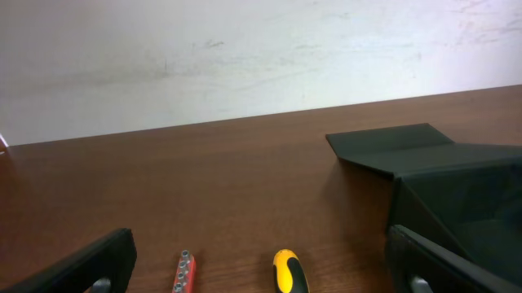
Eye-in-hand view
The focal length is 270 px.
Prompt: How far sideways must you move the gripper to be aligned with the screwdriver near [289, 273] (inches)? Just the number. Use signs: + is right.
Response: 1.0

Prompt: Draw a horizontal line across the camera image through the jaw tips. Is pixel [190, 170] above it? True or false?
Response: true

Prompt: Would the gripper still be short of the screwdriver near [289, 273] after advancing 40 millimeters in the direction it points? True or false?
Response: true

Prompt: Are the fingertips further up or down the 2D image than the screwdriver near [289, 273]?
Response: up

